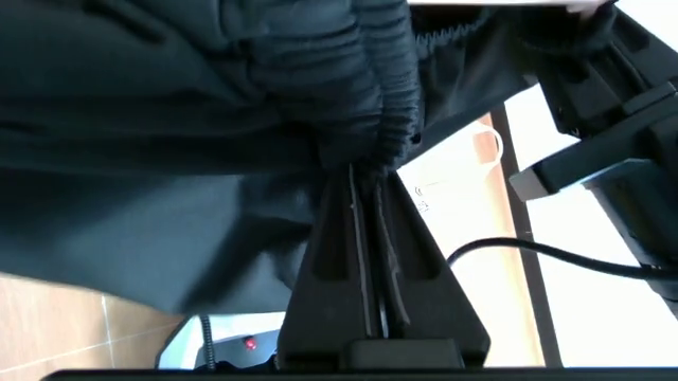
please estimate depth for the surface at (96, 350)
A) 51.5 cm
B) 110.6 cm
C) 510.6 cm
D) 237.7 cm
-> B
depth of the surface at (56, 308)
A) 60.2 cm
B) 109.5 cm
C) 33.0 cm
-> B
distance camera the surface at (100, 315)
A) 165.2 cm
B) 114.4 cm
-> B
Under 200 cm from the camera, the surface at (125, 355)?
A) Yes
B) No
-> A
How far is the surface at (114, 309) away from the surface at (96, 350)?
A) 27.6 cm
B) 19.0 cm
C) 13.1 cm
-> C
Quick one: depth of the surface at (114, 309)?
A) 220.7 cm
B) 116.7 cm
-> B
Distance of the surface at (119, 334) from the lens?
A) 114.7 cm
B) 59.5 cm
C) 30.9 cm
-> A
